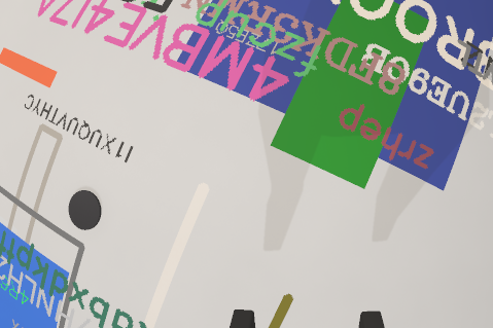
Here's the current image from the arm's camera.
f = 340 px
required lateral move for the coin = left
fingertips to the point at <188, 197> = left 5.9 cm, up 3.7 cm, forward 4.7 cm
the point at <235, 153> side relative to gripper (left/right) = left
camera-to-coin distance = 15.9 cm
